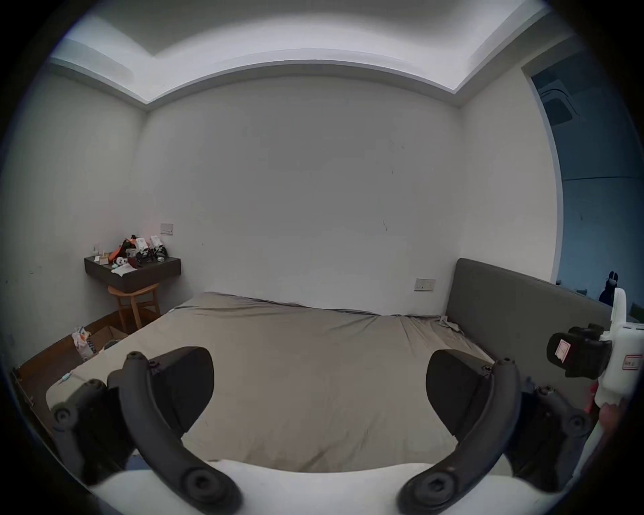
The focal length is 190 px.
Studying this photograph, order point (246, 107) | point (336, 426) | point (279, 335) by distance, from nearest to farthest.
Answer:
1. point (336, 426)
2. point (279, 335)
3. point (246, 107)

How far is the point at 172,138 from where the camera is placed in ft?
3.865

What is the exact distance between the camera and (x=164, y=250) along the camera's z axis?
4.281ft

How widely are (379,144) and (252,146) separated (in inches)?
36.88

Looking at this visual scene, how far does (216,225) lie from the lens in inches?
51.22

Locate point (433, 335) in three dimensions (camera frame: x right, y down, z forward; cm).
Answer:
(72.5, 50.4, 104.4)

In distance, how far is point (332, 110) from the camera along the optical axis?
114.2cm

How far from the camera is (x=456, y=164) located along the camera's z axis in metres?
1.165

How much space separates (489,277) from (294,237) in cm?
132.5

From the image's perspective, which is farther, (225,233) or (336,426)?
(225,233)

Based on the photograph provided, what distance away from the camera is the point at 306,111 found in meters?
1.149

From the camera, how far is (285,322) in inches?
43.43

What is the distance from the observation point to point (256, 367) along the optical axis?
2.244 ft

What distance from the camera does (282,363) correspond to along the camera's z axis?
0.739 metres

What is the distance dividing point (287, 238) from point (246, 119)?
1.027 metres

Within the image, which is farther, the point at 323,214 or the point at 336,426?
the point at 323,214

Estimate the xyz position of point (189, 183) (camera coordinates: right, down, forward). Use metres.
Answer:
(-1.098, -0.615, 1.251)

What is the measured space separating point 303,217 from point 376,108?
1.031 metres

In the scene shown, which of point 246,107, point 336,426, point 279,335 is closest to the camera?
point 336,426

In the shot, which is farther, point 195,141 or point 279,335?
point 195,141

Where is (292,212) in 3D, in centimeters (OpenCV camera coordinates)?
(-20.1, -31.2, 127.4)

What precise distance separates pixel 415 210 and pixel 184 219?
181.7cm

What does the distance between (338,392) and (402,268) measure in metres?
0.983
